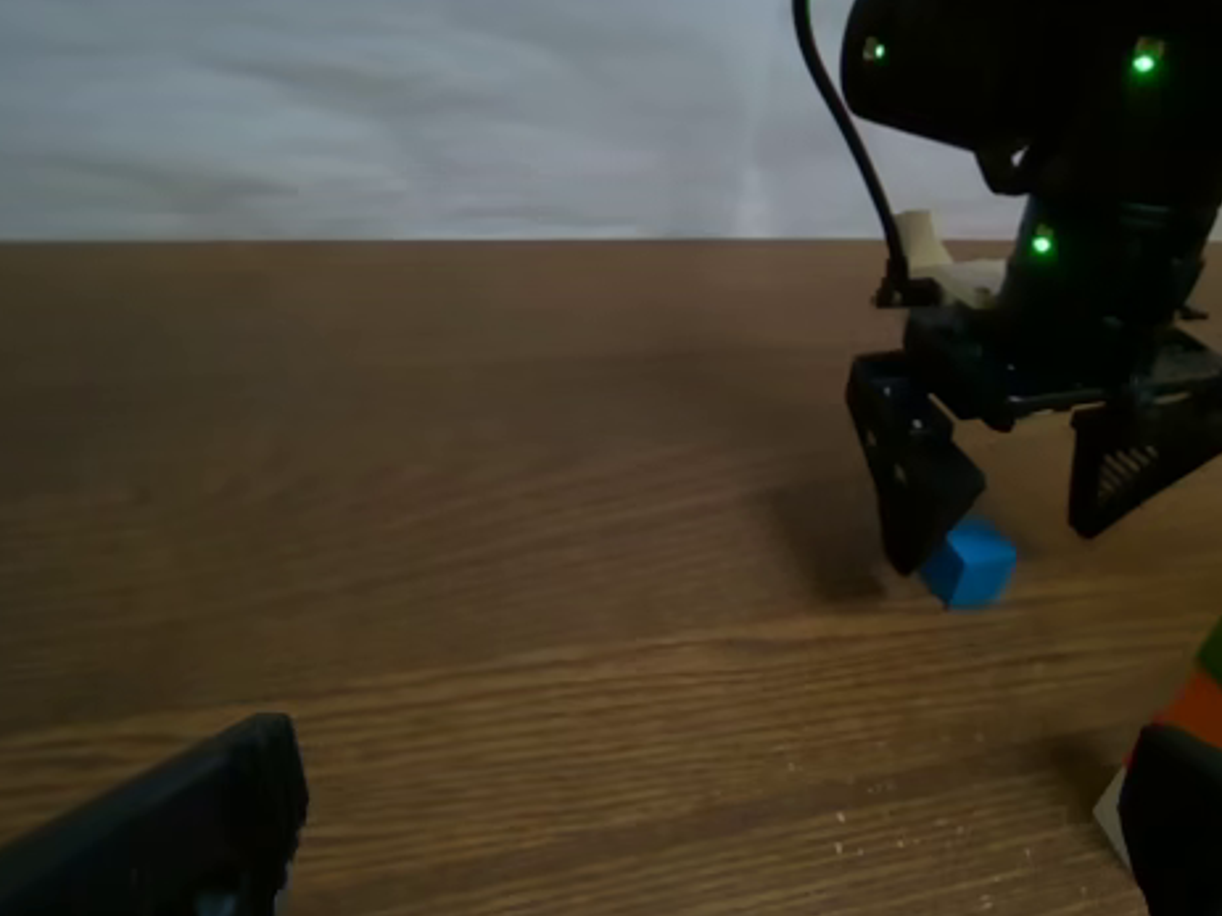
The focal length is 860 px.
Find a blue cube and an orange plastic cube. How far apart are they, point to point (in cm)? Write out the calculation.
Blue cube: at (964, 574), depth ≈ 35.5 cm
Orange plastic cube: at (1204, 711), depth ≈ 25.5 cm
Difference across the image ≈ 5.1 cm
Depth difference = 35.5 − 25.5 = 10.0 cm
Straight-line distance = √(difference across the image² + depth difference²) = √(5.1² + 10.0²) = 11.2 cm
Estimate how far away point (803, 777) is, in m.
0.289
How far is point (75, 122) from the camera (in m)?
0.499
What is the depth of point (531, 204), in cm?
60.7
